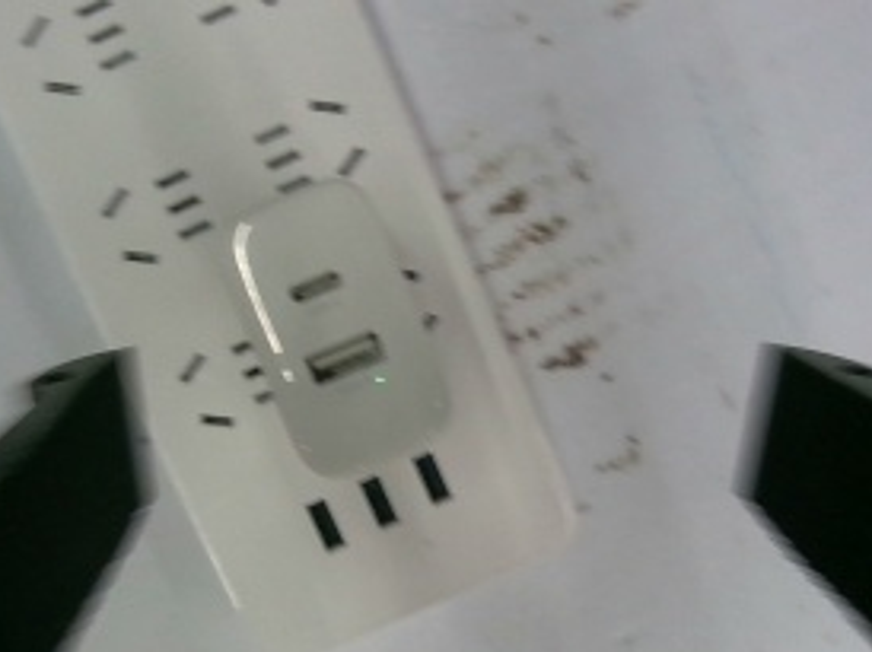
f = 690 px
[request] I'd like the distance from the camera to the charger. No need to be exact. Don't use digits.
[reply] Sixteen centimetres.
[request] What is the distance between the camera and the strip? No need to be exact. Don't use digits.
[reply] Sixteen centimetres.
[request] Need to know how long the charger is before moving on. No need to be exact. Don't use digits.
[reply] Seven centimetres.
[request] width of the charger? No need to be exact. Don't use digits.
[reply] Four centimetres.
